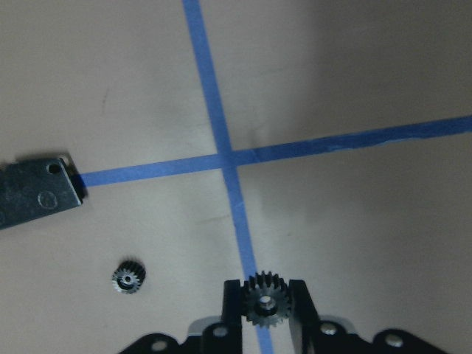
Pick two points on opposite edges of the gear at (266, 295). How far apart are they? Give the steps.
Physical span: about 2.2 cm
Edges: (265, 273), (268, 326)
Span in the image = sqrt((268 - 265)^2 + (326 - 273)^2) = 53 px
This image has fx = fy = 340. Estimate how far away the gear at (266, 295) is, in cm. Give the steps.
Distance from the camera = focal length * physical span / span in the image = 340 * 2.2 / 53 = 14.1 cm
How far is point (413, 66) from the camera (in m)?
0.19
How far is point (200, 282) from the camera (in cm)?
24.5
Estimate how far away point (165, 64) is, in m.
0.20
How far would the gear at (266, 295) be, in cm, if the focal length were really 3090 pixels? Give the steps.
Distance from the camera = focal length * physical span / span in the image = 3090 * 2.2 / 53 = 128.3 cm
